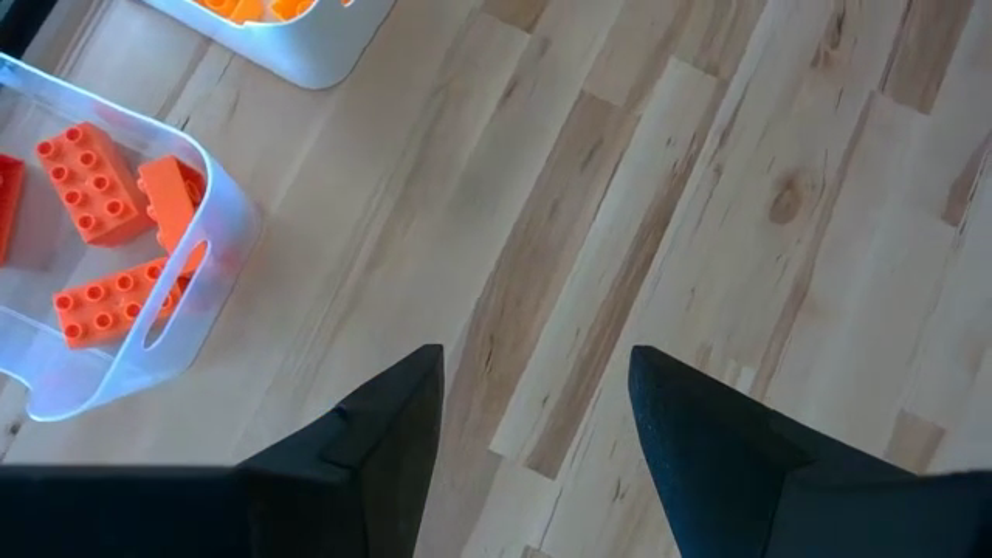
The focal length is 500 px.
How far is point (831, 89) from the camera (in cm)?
33.0
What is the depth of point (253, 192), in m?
0.302
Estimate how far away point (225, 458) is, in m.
0.280
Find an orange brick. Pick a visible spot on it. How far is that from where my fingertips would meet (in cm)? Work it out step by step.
Where the fingertips would meet: pixel (546, 371), depth ≈ 11.0 cm
Orange brick: pixel (81, 160), depth ≈ 27.1 cm
Forward = object depth − fingertip depth = 27.1 − 11.0 = 16.1 cm
Right of the fingertips ≈ -23.9 cm
Down from the fingertips ≈ -8.7 cm
Total distance = √(forward² + right² + down²) = √(16.1² + (-23.9)² + (-8.7)²) = 30.1 cm
